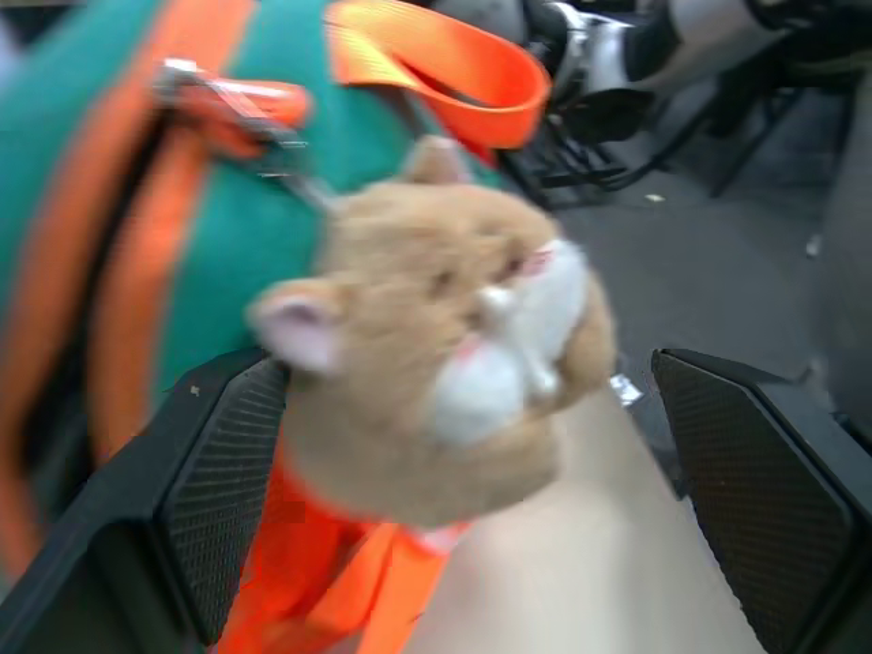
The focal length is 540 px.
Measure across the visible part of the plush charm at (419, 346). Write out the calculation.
True size ≈ 6.5 cm
Endpoints: (319, 264), (558, 460)
Size in pixels = sqrt((558 - 319)^2 + (460 - 264)^2) = 309 px
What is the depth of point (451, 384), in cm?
9.9
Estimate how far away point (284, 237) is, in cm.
11.1
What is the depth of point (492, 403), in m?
0.102
